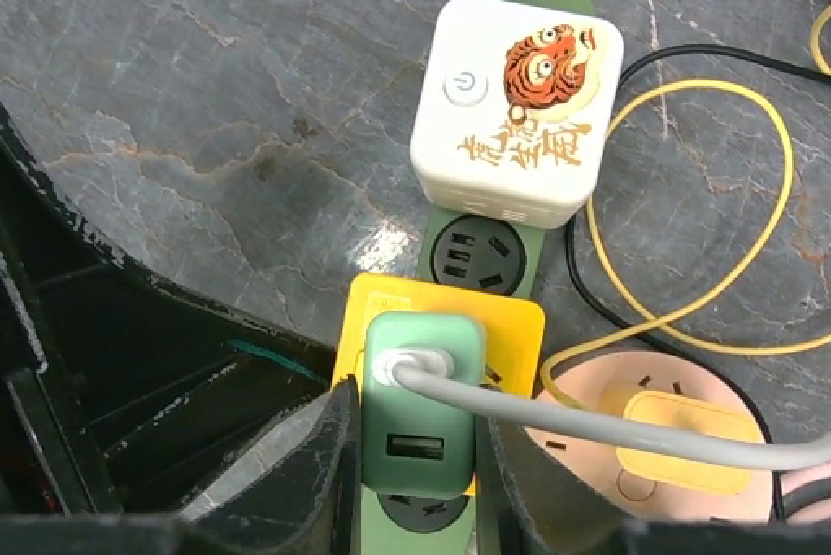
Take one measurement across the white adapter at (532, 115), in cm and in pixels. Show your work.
Real size: about 5.4 cm
Opposite edges: (422, 93), (605, 131)
Size in the image = sqrt((605 - 422)^2 + (131 - 93)^2) = 187 px
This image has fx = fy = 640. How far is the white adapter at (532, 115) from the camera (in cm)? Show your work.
Depth = focal length * real size / size in the image = 640 * 5.4 / 187 = 18.5 cm
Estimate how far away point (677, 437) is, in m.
0.112
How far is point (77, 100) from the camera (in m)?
0.287
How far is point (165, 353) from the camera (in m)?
0.152
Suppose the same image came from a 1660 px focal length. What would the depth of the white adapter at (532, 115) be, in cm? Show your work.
Depth = focal length * real size / size in the image = 1660 * 5.4 / 187 = 47.9 cm
